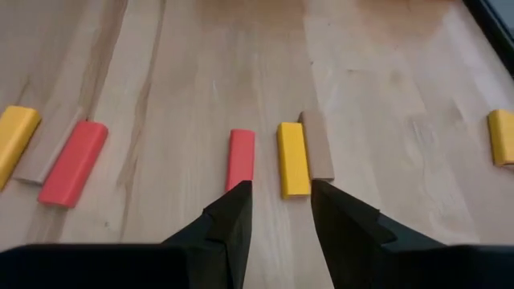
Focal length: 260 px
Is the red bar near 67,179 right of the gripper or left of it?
left

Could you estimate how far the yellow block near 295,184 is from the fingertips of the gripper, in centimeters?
about 12.8 centimetres

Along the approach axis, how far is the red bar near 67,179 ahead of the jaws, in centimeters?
about 9.0 centimetres

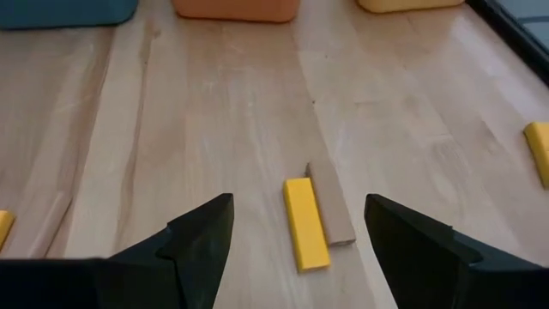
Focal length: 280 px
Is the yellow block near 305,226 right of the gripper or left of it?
right

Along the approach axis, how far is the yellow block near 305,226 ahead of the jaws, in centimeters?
about 9.3 centimetres

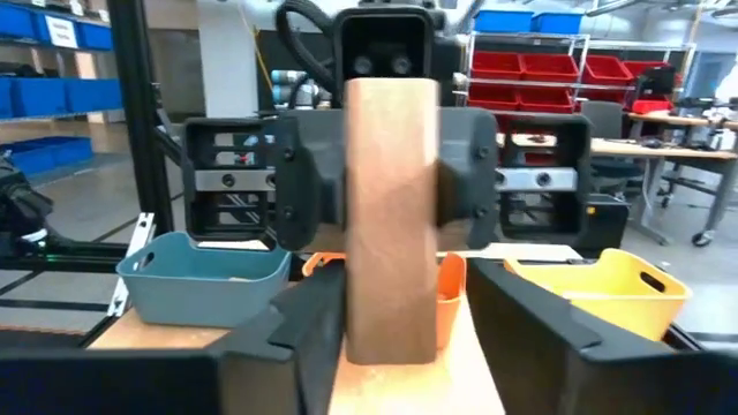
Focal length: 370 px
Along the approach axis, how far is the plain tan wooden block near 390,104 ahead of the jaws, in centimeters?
about 0.6 centimetres

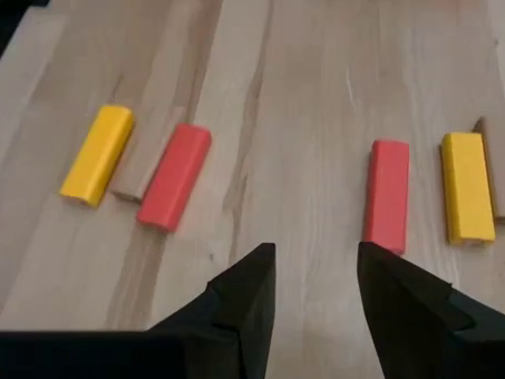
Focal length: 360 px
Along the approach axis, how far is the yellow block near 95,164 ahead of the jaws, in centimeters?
about 14.2 centimetres

